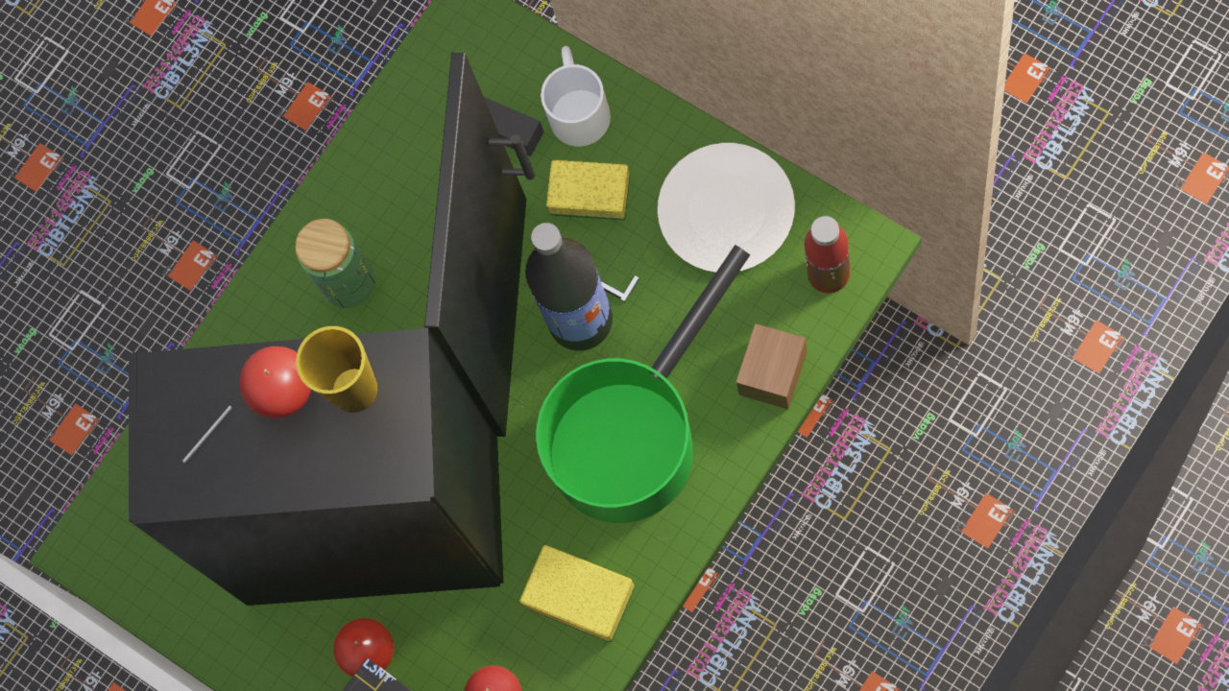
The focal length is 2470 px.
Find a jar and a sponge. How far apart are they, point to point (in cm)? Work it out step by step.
Jar: at (335, 263), depth ≈ 276.7 cm
Sponge: at (588, 190), depth ≈ 288.0 cm
Difference across the image ≈ 29.6 cm
Depth difference = 288.0 - 276.7 = 11.3 cm
Straight-line distance = sqrt(difference across the image^2 + depth difference^2) = sqrt(29.6^2 + 11.3^2) = 31.7 cm
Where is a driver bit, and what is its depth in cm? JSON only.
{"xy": [206, 434], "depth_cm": 240.8}
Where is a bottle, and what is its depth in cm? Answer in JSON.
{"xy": [827, 255], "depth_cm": 273.2}
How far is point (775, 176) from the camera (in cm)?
288.1
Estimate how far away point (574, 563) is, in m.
2.75
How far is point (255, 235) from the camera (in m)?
3.83
